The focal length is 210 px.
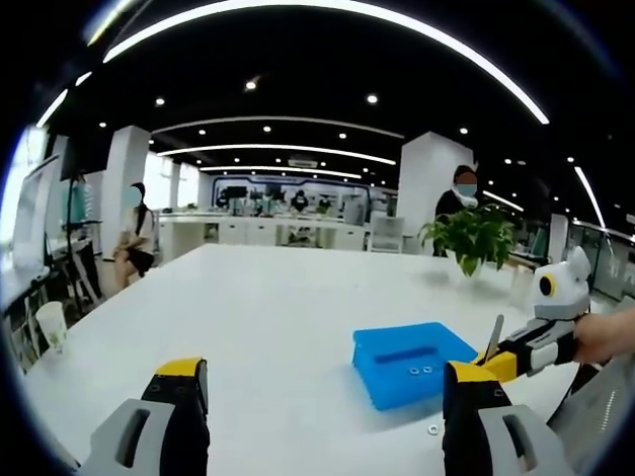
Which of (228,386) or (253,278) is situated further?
(253,278)

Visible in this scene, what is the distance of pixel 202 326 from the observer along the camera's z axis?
0.33 metres

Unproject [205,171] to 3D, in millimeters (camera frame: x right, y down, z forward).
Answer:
(-3076, -1878, 5100)

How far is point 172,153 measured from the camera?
4.17m

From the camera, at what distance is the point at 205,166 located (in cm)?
503.7

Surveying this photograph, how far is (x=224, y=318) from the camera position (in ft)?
1.23

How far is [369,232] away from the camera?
10.069ft

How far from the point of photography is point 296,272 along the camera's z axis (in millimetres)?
720

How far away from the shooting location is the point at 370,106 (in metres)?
2.86

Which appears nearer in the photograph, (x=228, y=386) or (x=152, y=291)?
(x=228, y=386)

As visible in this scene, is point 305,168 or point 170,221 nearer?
point 170,221

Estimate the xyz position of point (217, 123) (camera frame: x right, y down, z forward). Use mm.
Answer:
(-1967, -2293, 3428)

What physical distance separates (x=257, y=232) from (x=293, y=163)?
2.95m

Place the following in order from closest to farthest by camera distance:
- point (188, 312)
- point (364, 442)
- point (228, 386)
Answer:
point (364, 442), point (228, 386), point (188, 312)

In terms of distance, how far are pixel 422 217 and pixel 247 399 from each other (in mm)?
3247

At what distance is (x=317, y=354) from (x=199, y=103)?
12.683 feet

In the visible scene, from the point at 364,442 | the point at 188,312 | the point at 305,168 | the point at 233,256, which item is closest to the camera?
the point at 364,442

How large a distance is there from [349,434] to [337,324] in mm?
251

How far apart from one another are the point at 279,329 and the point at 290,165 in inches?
201.71

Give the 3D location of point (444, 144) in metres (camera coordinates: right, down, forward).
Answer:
(1.985, -1.565, 2.763)

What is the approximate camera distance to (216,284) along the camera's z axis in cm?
54.7

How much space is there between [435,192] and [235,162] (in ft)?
15.40

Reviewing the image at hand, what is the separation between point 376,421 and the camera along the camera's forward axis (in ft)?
0.55
